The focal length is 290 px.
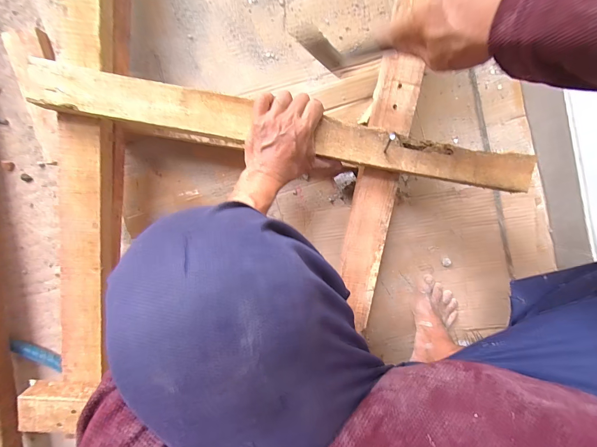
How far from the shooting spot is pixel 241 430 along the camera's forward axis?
12.3 cm

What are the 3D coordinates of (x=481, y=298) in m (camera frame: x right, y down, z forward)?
(0.378, 0.156, 0.596)

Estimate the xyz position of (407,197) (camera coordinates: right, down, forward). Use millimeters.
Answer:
(210, -49, 555)

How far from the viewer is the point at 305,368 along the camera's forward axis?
134 millimetres

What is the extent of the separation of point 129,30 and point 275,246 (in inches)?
21.42

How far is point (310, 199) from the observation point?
557mm

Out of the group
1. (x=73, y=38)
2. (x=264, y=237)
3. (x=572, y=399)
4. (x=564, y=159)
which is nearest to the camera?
(x=264, y=237)

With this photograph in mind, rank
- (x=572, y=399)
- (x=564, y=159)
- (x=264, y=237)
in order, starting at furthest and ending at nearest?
1. (x=564, y=159)
2. (x=572, y=399)
3. (x=264, y=237)

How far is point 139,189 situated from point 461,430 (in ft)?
1.87

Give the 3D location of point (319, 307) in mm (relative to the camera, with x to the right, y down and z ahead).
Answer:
(11, 43, 149)

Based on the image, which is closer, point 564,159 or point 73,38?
point 73,38

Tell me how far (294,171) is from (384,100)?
18.3cm

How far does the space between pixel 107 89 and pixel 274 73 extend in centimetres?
26.9

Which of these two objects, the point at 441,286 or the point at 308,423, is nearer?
the point at 308,423

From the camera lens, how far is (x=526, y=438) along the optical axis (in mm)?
168

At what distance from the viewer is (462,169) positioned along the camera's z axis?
16.35 inches

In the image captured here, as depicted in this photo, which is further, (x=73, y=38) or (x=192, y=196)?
(x=192, y=196)

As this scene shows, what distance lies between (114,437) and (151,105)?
36.8 centimetres

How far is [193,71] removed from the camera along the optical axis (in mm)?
512

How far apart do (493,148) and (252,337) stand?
630 mm

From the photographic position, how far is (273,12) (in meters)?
0.51

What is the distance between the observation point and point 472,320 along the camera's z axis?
23.61 inches

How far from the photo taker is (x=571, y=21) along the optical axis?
0.18 m
